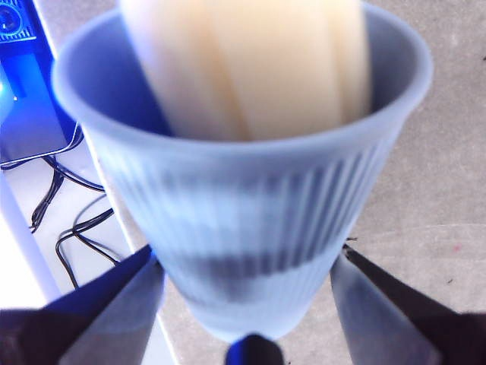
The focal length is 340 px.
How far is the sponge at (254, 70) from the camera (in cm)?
9.9
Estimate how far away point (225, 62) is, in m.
0.10
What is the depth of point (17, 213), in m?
0.20
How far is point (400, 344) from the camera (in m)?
0.08
